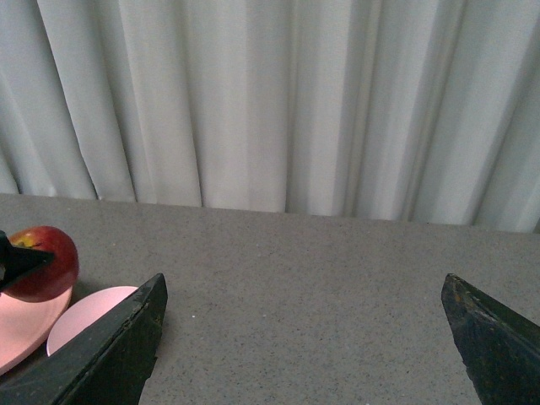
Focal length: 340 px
Taking depth into account, pixel (90, 234) and pixel (399, 107) are 23.6 in apart.
In the depth comparison of pixel (399, 107) and pixel (364, 198), the closer one is pixel (399, 107).
The estimated depth of pixel (359, 153) from the camera is 26.1 in.
As for pixel (399, 16) and pixel (476, 383), the farther away is pixel (399, 16).
